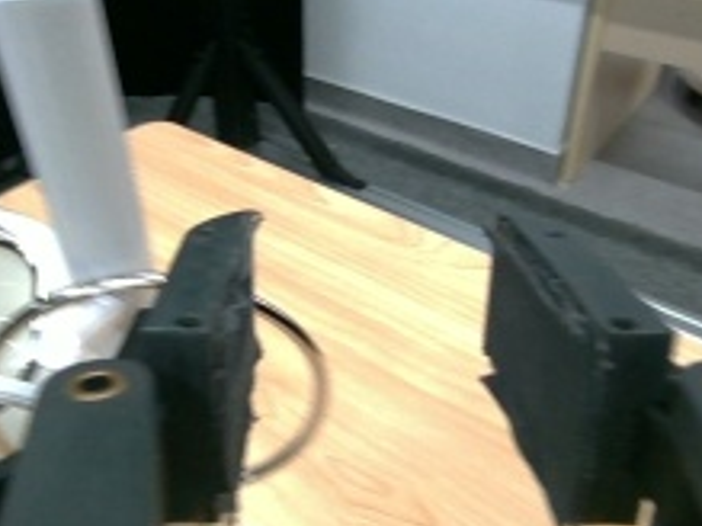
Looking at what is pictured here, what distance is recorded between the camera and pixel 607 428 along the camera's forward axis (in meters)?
0.076

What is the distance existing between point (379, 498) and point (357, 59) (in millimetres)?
1590

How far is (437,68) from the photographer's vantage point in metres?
1.664

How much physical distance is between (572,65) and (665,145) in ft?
1.470

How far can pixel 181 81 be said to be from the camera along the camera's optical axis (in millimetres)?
1973

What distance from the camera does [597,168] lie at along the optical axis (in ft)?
5.513

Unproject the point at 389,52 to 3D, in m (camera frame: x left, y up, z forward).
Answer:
(-0.095, 0.526, 1.724)

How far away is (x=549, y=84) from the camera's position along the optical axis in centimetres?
152.2

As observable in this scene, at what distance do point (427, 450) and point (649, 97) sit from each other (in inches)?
73.31

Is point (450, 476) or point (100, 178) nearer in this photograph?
point (100, 178)

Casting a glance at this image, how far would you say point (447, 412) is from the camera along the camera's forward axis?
0.375m

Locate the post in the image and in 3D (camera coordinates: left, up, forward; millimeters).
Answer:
(68, 129), at (54, 26, 130)

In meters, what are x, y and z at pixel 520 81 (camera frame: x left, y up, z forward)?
(-0.377, 0.405, 1.556)

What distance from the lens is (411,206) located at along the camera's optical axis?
61.83 inches

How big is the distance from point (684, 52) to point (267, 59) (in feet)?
3.021

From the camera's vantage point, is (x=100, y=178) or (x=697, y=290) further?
(x=697, y=290)

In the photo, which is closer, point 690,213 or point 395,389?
point 395,389

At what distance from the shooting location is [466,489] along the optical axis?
34.0 cm
